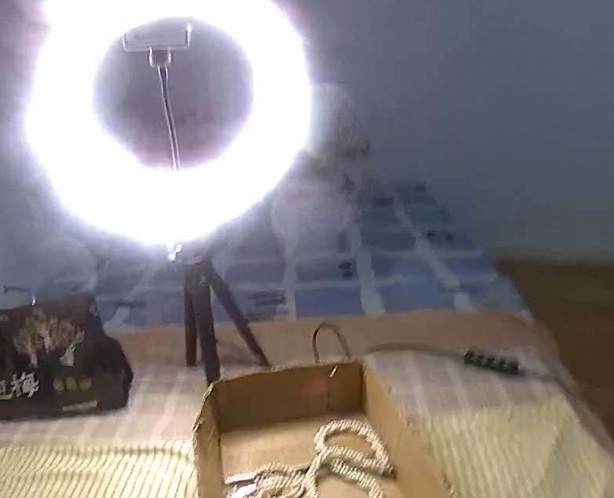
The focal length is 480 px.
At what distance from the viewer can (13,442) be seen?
46.4 centimetres

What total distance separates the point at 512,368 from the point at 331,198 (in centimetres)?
81.8

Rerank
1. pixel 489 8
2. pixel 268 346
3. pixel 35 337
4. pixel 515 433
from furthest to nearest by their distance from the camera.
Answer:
pixel 489 8
pixel 268 346
pixel 35 337
pixel 515 433

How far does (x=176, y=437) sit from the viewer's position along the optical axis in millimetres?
470

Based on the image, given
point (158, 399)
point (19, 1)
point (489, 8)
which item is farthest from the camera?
point (489, 8)

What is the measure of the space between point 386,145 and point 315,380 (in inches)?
54.19

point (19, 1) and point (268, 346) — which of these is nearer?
point (268, 346)

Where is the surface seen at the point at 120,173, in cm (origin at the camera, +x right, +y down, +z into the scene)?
(-19.0, -8.6, 47.0)

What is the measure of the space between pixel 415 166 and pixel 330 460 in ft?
4.838

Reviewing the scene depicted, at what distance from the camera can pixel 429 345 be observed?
616mm

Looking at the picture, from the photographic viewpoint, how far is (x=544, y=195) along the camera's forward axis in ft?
5.762

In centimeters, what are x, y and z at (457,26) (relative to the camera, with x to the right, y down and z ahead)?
(52.5, -83.3, 155.4)

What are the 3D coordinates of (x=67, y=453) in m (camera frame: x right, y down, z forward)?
(-0.265, 0.209, 0.444)

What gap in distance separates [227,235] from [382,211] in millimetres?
443

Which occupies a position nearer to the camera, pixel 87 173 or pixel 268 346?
pixel 87 173

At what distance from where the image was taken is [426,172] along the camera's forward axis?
175.5 cm

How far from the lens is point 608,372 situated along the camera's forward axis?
1.097 metres

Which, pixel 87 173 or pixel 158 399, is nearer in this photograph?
pixel 87 173

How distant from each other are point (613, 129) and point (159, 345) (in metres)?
1.855

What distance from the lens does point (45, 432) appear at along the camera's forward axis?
48.2cm

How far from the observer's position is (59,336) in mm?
500

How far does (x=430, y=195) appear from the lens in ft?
4.949

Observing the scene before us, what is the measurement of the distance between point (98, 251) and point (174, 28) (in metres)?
0.941
